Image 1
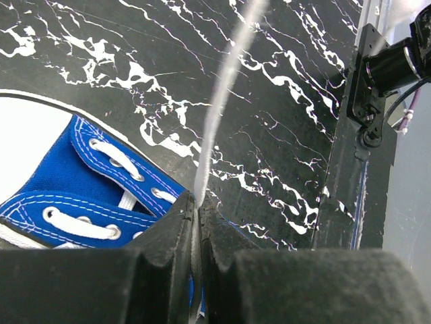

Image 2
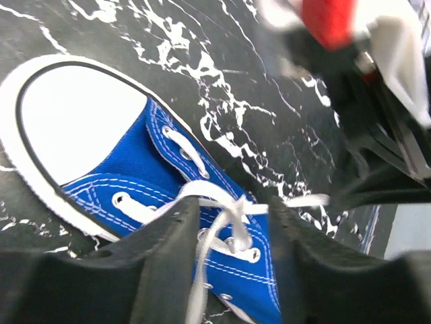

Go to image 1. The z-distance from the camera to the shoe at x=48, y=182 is 152 mm.
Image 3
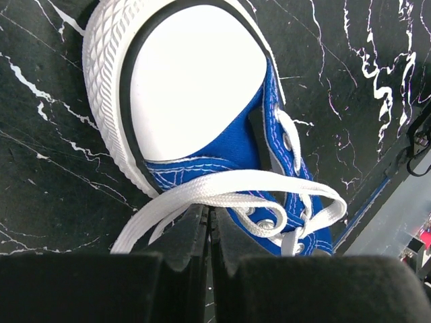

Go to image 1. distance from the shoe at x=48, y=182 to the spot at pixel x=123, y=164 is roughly 42 mm
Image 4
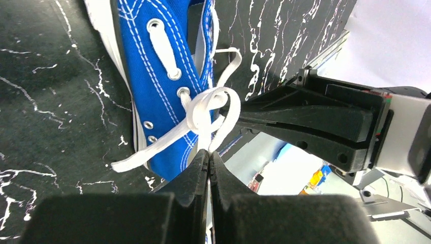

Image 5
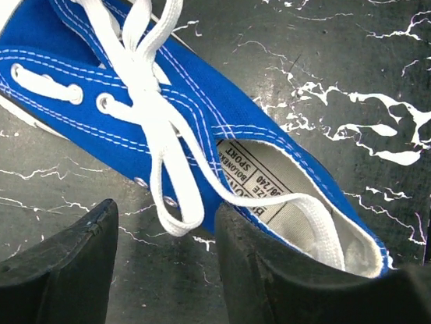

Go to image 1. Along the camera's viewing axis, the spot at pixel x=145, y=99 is 245 mm out.
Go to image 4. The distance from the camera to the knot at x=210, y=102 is 157 mm.
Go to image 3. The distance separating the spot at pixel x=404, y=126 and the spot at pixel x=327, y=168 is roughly 148 mm.
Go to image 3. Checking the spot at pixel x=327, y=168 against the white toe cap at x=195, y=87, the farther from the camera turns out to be the spot at pixel x=327, y=168.
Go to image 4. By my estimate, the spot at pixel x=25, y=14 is 115 mm from the camera.
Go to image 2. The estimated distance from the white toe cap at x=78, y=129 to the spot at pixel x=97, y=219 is 48 mm.
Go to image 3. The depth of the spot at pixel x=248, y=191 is 132 mm.
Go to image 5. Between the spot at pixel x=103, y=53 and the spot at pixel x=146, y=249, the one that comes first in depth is the spot at pixel x=103, y=53.
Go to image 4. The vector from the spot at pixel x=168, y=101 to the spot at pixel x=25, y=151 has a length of 109 mm.
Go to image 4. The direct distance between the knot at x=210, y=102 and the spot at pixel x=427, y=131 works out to 143 mm.
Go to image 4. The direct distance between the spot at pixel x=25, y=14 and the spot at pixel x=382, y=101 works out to 223 mm.
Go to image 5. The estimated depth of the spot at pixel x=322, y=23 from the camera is 218 mm.
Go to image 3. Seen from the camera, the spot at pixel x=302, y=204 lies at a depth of 158 mm.
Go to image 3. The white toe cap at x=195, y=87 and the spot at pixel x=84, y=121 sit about 56 mm from each other.
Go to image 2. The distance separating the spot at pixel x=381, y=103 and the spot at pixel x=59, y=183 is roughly 158 mm.
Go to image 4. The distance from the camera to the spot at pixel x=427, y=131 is 140 mm.
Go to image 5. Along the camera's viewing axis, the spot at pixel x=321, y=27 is 217 mm out.
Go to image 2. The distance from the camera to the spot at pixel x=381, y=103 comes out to 126 mm.
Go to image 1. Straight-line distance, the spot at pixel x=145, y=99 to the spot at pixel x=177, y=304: 197 mm.
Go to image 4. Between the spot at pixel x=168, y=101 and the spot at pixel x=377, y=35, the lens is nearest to the spot at pixel x=168, y=101.
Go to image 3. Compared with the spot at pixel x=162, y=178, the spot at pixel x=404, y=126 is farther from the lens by 230 mm.
